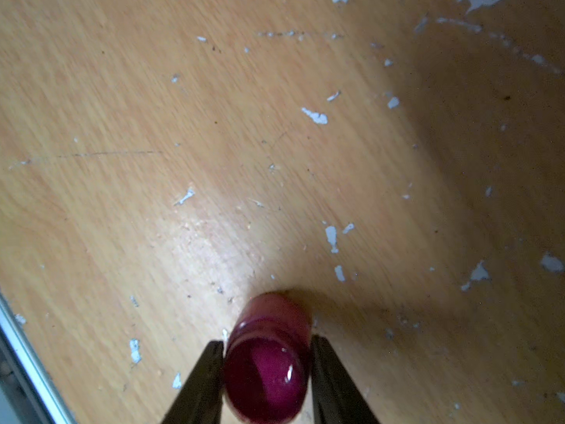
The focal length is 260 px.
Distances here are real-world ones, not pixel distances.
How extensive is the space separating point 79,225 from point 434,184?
0.17 metres

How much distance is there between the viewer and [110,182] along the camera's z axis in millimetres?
120

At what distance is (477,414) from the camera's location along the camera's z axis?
0.383ft

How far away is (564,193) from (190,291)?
0.512ft

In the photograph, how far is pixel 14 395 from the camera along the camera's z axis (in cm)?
14.6

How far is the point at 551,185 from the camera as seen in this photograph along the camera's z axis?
10.8 cm

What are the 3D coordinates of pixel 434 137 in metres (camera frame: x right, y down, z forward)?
(0.060, -0.028, 0.109)

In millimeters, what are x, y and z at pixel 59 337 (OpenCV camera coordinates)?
(-117, 61, 128)

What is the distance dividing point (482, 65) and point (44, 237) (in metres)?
0.21

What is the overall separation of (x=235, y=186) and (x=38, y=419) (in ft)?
0.61

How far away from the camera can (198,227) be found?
119 millimetres

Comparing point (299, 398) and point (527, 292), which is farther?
point (527, 292)

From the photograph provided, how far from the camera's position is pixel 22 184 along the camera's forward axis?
12.4cm

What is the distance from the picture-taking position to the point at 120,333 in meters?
0.13

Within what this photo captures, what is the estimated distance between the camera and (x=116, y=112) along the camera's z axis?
0.12m

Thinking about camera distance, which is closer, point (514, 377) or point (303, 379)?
point (303, 379)

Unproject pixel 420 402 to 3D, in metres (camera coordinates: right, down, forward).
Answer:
(0.057, 0.075, 0.118)

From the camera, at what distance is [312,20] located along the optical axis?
0.11 metres

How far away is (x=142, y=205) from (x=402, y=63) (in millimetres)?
127
